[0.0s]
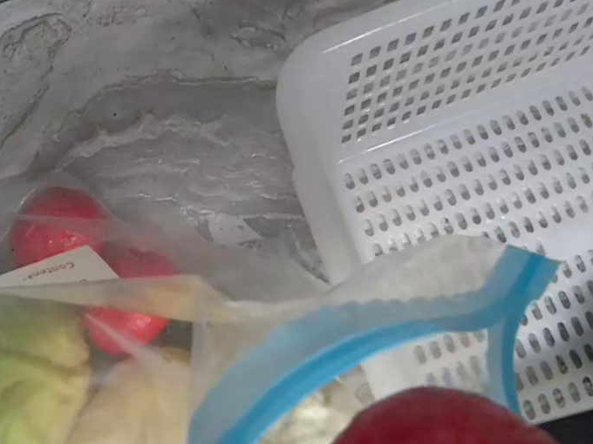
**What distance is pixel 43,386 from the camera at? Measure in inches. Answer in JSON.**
{"result_in": 11.1}

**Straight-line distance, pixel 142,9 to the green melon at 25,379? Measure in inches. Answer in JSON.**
{"result_in": 10.4}

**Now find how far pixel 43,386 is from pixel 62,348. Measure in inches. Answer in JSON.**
{"result_in": 0.8}

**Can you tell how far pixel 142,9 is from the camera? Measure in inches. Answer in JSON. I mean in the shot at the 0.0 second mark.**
{"result_in": 16.5}

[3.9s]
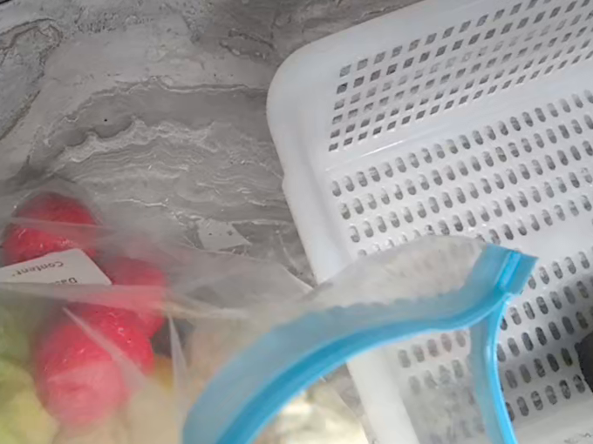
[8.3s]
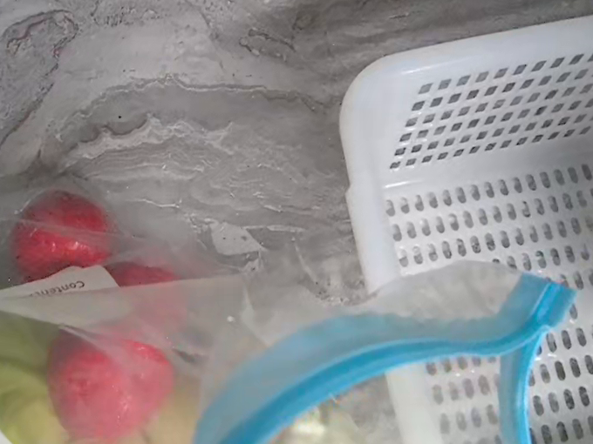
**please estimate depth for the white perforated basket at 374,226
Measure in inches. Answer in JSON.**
{"result_in": 11.4}

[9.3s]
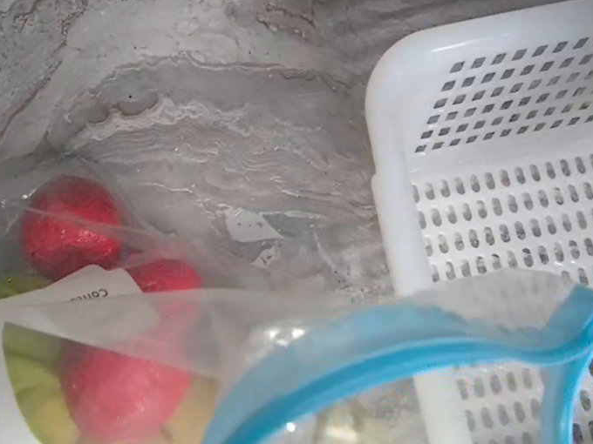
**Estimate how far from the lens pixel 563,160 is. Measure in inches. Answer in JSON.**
{"result_in": 15.7}

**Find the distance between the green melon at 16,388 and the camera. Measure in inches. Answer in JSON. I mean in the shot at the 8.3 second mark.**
{"result_in": 9.8}

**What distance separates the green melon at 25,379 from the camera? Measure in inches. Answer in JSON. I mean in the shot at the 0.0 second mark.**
{"result_in": 11.0}

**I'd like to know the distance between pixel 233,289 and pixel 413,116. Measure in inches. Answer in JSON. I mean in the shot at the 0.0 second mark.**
{"result_in": 6.2}

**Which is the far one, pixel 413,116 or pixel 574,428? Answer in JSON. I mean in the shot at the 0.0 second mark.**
{"result": "pixel 413,116"}

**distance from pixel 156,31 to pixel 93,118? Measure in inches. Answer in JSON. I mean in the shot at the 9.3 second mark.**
{"result_in": 2.8}

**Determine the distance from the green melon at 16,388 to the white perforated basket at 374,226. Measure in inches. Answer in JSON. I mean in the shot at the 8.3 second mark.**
{"result_in": 7.1}

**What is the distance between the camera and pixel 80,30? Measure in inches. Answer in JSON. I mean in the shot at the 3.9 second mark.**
{"result_in": 16.3}

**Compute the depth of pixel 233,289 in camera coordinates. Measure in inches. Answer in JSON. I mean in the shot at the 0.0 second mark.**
{"result_in": 14.8}

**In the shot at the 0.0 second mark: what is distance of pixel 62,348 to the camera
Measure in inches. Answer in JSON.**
{"result_in": 11.4}

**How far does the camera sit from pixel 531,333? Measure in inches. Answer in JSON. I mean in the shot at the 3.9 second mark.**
{"result_in": 15.8}

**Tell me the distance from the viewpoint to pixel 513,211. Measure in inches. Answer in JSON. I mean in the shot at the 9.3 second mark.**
{"result_in": 15.4}

